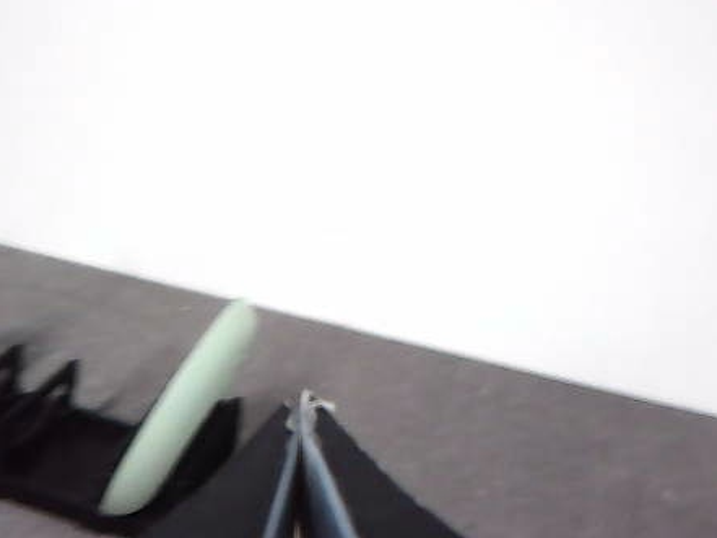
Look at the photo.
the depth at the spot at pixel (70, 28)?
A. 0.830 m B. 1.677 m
A. 0.830 m
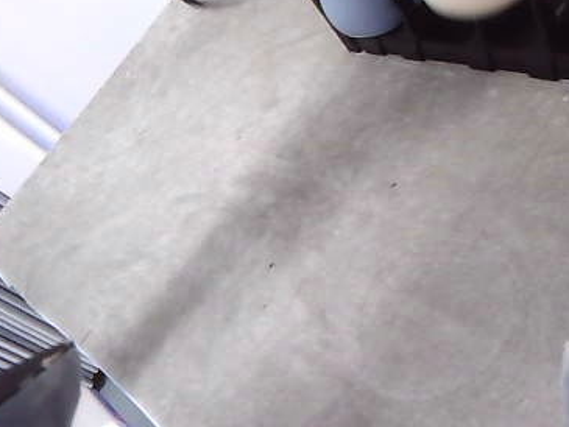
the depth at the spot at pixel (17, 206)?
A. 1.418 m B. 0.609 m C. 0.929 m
C. 0.929 m
